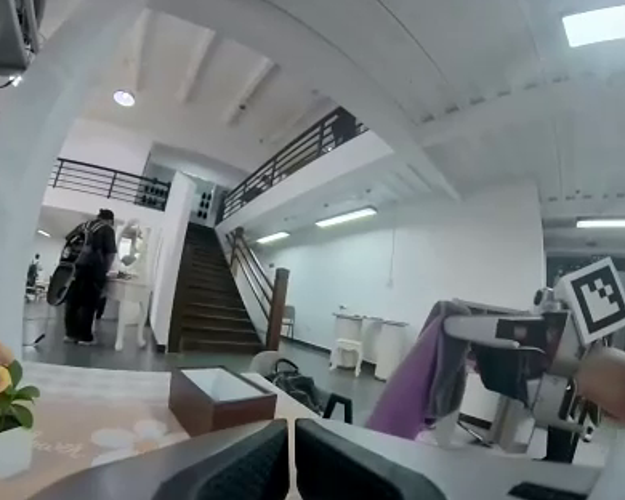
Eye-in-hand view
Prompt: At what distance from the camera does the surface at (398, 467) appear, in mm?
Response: Approx. 51 mm.

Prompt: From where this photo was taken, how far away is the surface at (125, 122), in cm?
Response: Approx. 514.0 cm.

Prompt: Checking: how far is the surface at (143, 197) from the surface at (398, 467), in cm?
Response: Approx. 737.0 cm.

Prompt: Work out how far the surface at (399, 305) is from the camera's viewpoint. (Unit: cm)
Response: Approx. 329.6 cm.

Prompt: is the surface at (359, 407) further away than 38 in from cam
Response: Yes.

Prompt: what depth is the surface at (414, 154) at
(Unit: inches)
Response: Approx. 94.6 in.

